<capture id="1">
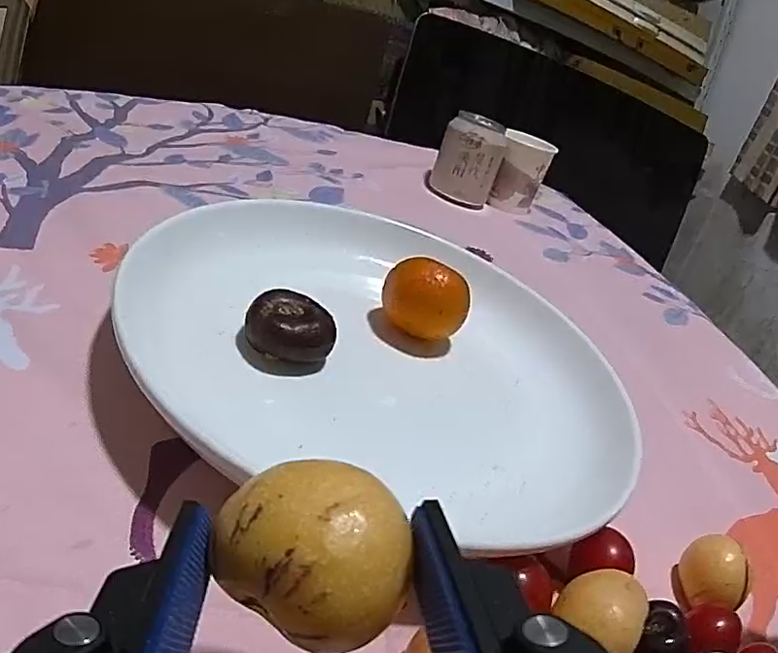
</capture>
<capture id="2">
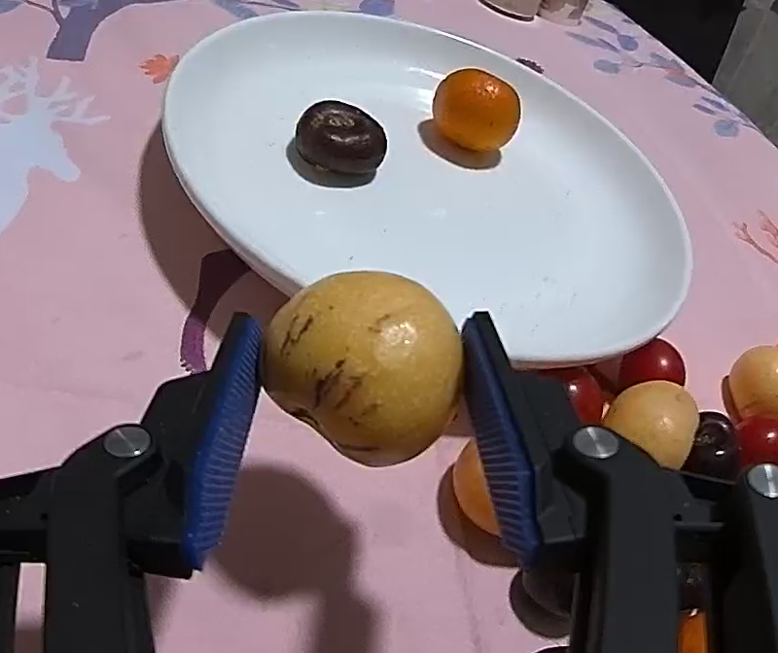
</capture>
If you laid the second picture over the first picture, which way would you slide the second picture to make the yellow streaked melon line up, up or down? down
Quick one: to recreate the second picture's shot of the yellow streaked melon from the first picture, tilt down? yes
